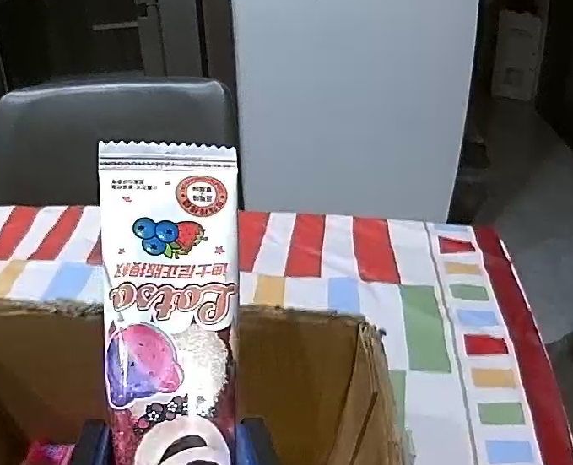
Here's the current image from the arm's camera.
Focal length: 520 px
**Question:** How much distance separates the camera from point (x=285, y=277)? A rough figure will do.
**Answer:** It's roughly 0.5 m from the lens.

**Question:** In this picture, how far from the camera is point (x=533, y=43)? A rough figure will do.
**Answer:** 2.9 m, roughly.

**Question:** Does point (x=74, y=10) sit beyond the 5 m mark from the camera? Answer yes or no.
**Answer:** no

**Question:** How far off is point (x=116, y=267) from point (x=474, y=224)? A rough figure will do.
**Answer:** ~2.0 m

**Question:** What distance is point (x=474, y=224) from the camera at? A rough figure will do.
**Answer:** Maybe 2.0 m.

